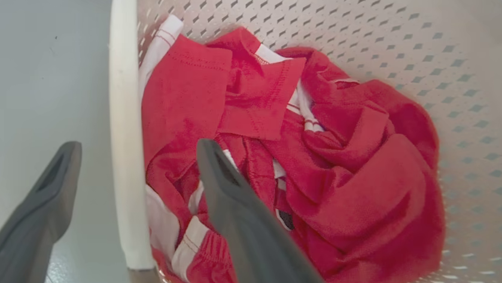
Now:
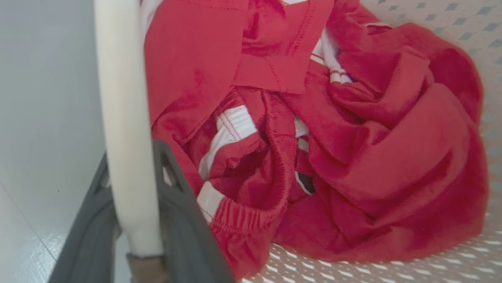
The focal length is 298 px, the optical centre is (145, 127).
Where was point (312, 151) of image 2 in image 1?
[289, 191]
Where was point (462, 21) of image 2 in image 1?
[419, 79]
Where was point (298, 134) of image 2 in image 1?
[276, 175]
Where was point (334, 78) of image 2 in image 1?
[307, 126]
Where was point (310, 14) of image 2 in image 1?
[285, 73]
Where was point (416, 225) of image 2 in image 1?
[381, 260]
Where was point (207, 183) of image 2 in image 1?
[194, 218]
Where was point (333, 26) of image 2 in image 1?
[307, 81]
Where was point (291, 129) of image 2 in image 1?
[270, 170]
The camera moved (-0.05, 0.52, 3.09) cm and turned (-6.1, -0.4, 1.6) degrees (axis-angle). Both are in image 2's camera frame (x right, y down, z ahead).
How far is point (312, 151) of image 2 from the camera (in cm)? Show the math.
In image 1: (289, 191)
Lens distortion: small
Without the rotation = (289, 191) rotated by (6.1, 0.4, -1.6) degrees = (290, 155)
Shift in x = 290 - 312 = -22 px
Pixels from centre = 290 - 145 = 145 px
Depth = (focal length * move right - pixels from centre * move ahead) / shift = (298 * (-0.05) - 145 * 3.09) / (-22) = (-14.9 - 448.05) / (-22) = -462.95 / (-22) = 21.0 cm
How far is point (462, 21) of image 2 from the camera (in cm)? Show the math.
In image 1: (419, 79)
Lens distortion: too large to triangulate
Depth: about 20.7 cm
